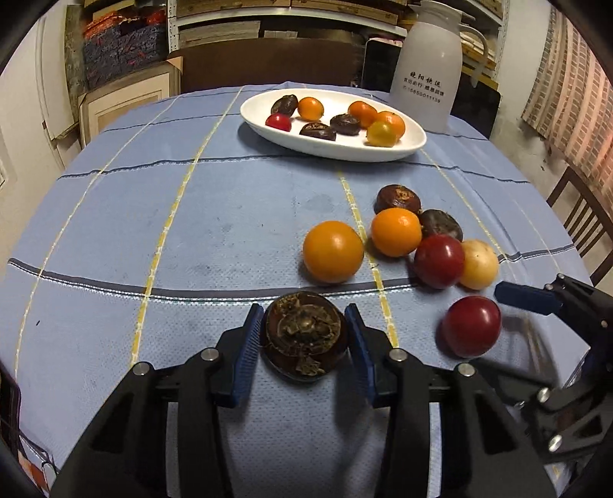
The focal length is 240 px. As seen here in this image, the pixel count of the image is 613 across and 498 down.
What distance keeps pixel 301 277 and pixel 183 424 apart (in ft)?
0.378

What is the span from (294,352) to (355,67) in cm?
125.5

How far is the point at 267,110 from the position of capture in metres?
0.305

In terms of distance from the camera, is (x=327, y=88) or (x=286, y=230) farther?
(x=327, y=88)

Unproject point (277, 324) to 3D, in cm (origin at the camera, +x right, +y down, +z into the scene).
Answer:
(-1.2, 3.2, 10.2)

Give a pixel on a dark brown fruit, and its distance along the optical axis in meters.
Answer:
(302, 339), 0.097 meters

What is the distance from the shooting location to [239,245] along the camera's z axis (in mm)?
163

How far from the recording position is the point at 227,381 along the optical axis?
0.066 meters

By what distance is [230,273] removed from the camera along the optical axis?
0.485 ft

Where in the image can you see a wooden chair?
[578,218]

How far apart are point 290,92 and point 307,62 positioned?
2.602 ft

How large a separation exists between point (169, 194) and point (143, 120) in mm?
313

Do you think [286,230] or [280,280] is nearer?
[280,280]

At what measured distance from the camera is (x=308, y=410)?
0.100m

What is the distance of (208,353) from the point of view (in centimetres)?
7.7

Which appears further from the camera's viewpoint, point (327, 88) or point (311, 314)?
point (327, 88)

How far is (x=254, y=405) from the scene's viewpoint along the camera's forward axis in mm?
100

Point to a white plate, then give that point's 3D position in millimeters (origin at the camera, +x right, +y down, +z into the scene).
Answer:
(333, 148), at (28, -97, 203)

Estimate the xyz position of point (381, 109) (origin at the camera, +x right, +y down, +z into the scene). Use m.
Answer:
(0.134, -0.245, 0.335)

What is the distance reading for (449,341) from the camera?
114mm
